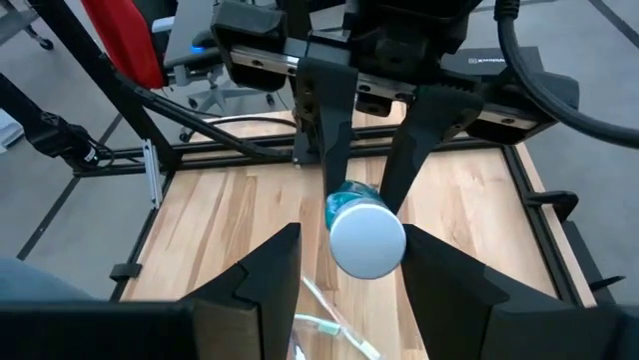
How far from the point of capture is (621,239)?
1336 millimetres

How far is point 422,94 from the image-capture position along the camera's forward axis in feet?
0.507

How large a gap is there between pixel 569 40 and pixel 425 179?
2385 millimetres

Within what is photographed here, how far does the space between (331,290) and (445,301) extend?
0.482 m

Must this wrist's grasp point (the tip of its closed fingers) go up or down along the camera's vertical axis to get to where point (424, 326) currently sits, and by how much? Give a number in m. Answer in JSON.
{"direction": "down", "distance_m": 0.019}

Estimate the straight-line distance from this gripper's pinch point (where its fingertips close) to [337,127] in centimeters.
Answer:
6.6

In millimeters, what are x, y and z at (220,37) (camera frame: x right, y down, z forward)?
(-50, -73, 163)

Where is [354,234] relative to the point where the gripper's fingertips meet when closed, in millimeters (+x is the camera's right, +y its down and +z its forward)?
(-1, -4, -17)

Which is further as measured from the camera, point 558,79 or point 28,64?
point 28,64

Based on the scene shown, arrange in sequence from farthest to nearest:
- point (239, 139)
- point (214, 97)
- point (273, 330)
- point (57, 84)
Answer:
point (57, 84)
point (214, 97)
point (239, 139)
point (273, 330)

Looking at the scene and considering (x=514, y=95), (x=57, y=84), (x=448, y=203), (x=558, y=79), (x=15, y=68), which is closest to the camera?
(x=558, y=79)

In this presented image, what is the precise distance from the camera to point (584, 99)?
1.858m

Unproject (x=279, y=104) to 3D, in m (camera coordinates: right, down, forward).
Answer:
(-0.271, -0.519, 2.176)

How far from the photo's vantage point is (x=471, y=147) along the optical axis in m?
0.660

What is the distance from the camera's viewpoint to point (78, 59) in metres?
0.549

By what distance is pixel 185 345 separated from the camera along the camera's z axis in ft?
0.118

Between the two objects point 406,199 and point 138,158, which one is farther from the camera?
point 138,158

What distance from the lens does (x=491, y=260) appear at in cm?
51.4

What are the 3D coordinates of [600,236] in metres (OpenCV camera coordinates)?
(1.183, 0.228, 1.354)

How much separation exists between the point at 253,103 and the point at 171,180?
155.4cm

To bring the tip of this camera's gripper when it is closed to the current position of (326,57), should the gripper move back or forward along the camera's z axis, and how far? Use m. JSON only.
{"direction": "forward", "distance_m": 0.047}

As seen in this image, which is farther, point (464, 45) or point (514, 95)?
point (464, 45)

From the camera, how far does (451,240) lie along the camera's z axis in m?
0.548

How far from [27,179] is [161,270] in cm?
238.3

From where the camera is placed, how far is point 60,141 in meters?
0.730

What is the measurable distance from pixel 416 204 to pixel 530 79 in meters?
0.483

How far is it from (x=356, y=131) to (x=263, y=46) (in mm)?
562
